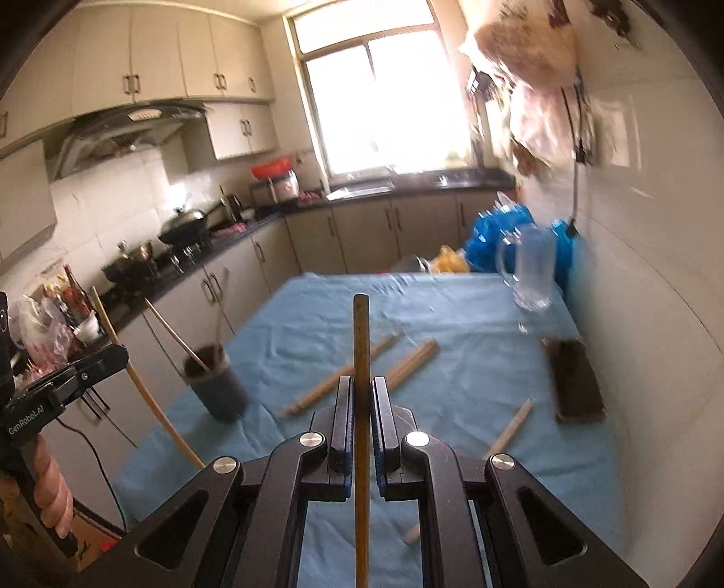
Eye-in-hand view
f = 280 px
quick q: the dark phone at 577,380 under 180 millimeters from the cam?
No
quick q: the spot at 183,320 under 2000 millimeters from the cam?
Yes
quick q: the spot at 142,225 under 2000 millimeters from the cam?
Yes
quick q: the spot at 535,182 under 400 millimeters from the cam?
No
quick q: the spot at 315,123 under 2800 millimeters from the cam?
Yes
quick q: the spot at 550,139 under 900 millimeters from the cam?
Yes
